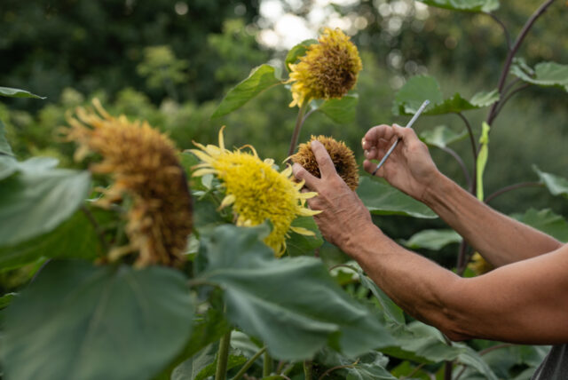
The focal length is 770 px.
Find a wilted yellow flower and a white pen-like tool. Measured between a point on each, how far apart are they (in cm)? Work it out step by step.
Wilted yellow flower: pixel (138, 181), depth ~ 73.5 cm
White pen-like tool: pixel (398, 139), depth ~ 135.9 cm
Offset across the image ~ 35.0 cm
Depth offset = 135.9 - 73.5 = 62.4 cm
Straight-line distance = sqrt(offset across the image**2 + depth offset**2) = sqrt(35.0**2 + 62.4**2) = 71.5 cm
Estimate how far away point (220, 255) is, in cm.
78.5
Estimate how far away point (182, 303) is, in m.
0.715
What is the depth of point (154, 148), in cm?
75.8
